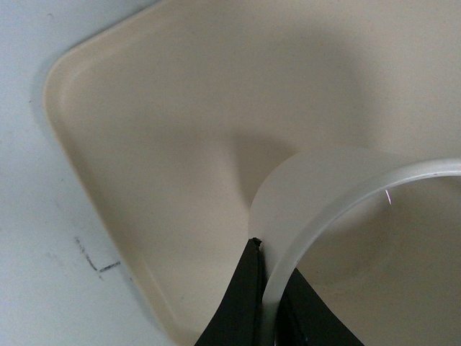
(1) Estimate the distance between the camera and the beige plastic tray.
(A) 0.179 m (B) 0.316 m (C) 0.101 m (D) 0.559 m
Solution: (A)
